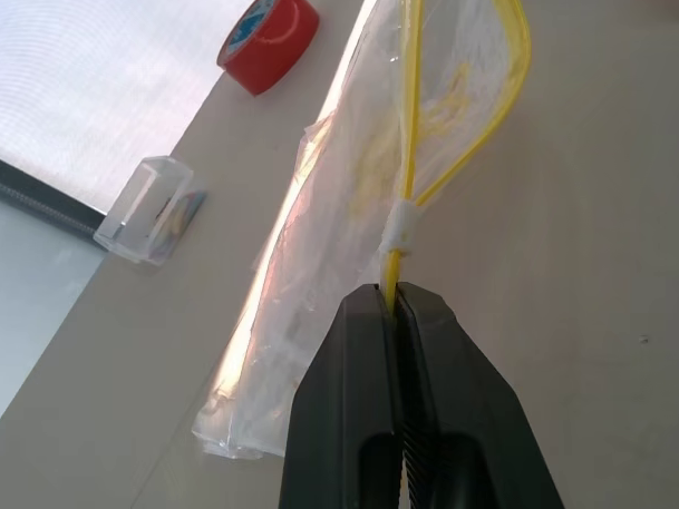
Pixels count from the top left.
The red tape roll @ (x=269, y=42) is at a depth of 42.4 cm.
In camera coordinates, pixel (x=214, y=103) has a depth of 58.4 cm.
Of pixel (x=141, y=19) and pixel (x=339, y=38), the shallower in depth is pixel (x=339, y=38).
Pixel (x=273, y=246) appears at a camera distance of 27.7 cm.
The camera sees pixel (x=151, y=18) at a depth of 74.8 cm.
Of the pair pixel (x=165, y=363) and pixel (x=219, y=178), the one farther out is pixel (x=219, y=178).
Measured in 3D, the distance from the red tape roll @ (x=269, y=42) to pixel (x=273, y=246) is 24.9 cm.
